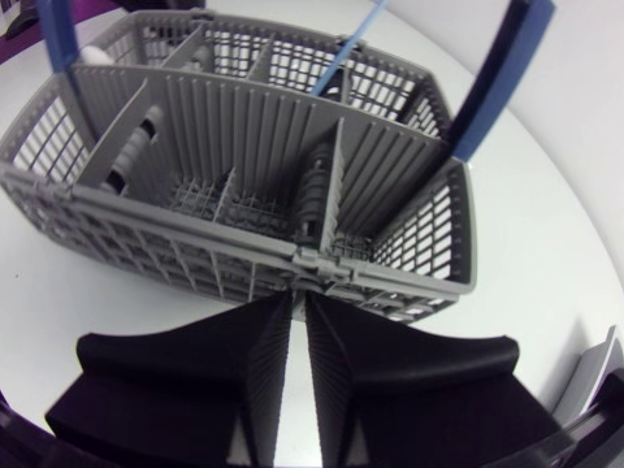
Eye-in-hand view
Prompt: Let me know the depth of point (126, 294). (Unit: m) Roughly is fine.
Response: 0.17m

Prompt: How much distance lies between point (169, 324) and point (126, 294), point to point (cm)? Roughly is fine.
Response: 4cm

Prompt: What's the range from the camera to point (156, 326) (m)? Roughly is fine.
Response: 0.17m

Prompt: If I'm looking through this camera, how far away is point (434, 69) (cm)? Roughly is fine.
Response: 41cm

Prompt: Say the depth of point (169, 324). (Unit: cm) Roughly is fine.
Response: 17cm

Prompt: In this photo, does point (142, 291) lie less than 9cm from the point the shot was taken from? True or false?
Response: False

